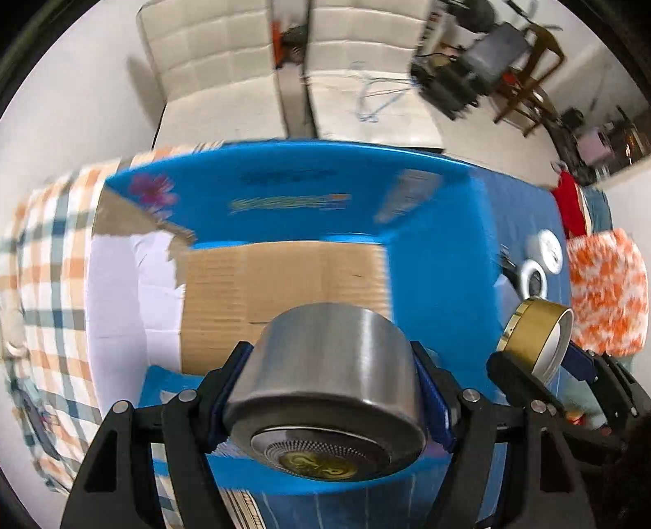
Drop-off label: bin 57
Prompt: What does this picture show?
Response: It shows a black gripper with a rounded silver metal object between its fingers above an open blue box, with cream chairs in the background.

Prompt: Straight-line distance, the open blue cardboard box at pixel (285,195) to the spot at (357,156)?
Response: 7.2 centimeters

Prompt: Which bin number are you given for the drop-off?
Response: The drop-off is bin 57.

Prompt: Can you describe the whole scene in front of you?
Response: You are looking down into an open blue box with a brown cardboard piece and white paper inside, while a shiny silver metal object is held between your black gripper fingers. The box rests on a surface with checked and blue cloth, and a gold-sided round item sits to the right. Two cream padded chairs stand at the back, with a wooden chair and assorted clutter beyond them.

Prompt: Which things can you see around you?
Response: Blue box, silver metal object, gold-sided round item, brown cardboard, checked cloth, cream chairs, wooden chair

